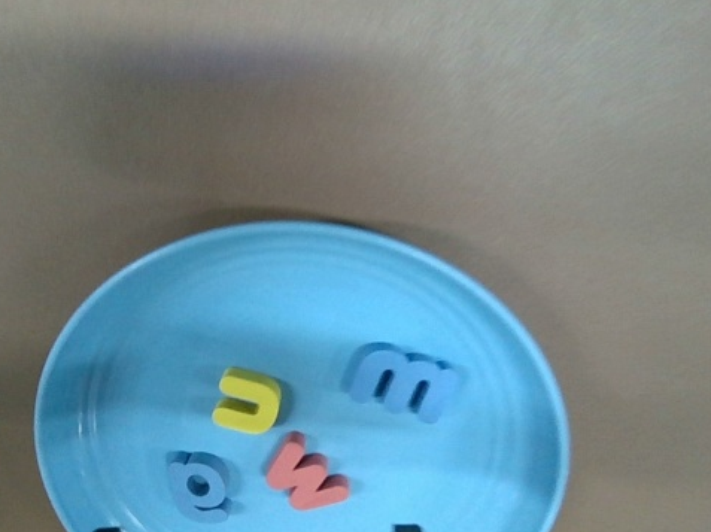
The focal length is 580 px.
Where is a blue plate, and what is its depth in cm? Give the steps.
Pixel: (279, 300)
Endpoints: (36, 438), (567, 438)
Size in pixels = 567 − 36 = 531 px
Physical size ≈ 19.4 cm
Distance = focal length × physical size / size in pixels = 580 × 19.4 / 531 = 21.2 cm
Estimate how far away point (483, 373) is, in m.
0.21
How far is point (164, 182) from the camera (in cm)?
19.8
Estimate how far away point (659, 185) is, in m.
0.18
